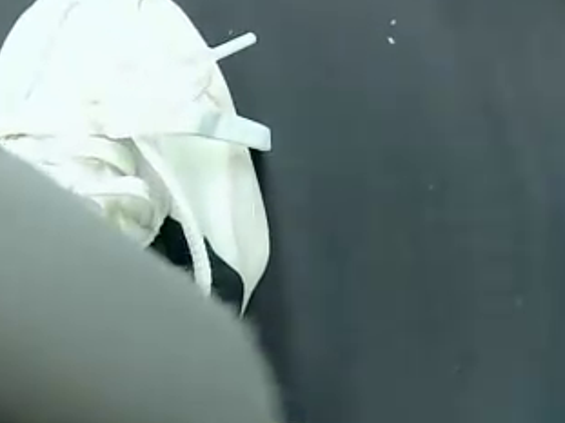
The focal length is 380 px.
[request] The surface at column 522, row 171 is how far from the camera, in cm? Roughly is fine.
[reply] 21 cm
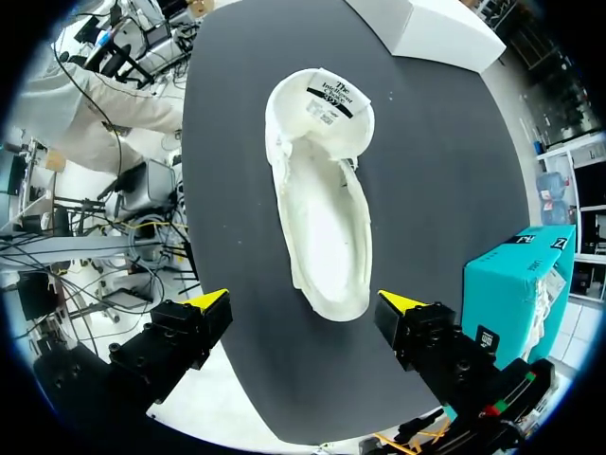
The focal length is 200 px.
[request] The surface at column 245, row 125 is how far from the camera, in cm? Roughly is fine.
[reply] 26 cm
